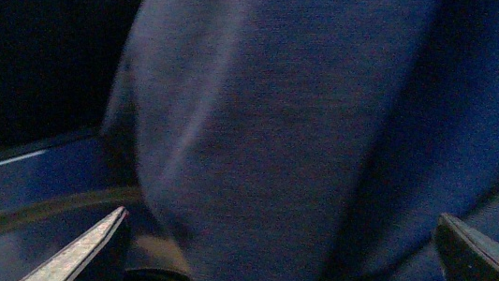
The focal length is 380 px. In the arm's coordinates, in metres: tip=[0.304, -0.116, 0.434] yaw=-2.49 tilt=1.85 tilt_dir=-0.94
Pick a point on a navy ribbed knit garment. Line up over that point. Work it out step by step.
Navy ribbed knit garment: at (317, 110)
Going straight down, the gripper lands at: (280, 221)
Error right in the picture ~ 0.010 m
Error up in the picture ~ -0.003 m
Picture right, in the arm's axes = (cos(yaw), sin(yaw)) = (cos(-2.49), sin(-2.49)) = (-0.795, -0.606)
Picture up, in the arm's axes = (-sin(yaw), cos(yaw)) = (0.606, -0.795)
Move = error right * picture right + error up * picture up = 0.010 * (-0.795, -0.606) + (-0.003) * (0.606, -0.795) = (-0.010, -0.004) m
Target = tip + move = (0.304, -0.116) + (-0.010, -0.004) = (0.294, -0.120) m
Distance to move = sqrt((-0.010)**2 + (-0.004)**2) = 0.011 m
Already lined up (within 0.02 m)? 0.011 < 0.02, so yes
